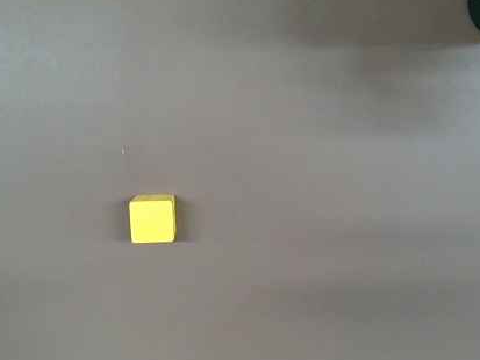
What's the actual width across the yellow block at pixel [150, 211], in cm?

Approximately 5.1 centimeters.

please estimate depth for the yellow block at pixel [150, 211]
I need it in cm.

Approximately 51.5 centimeters.

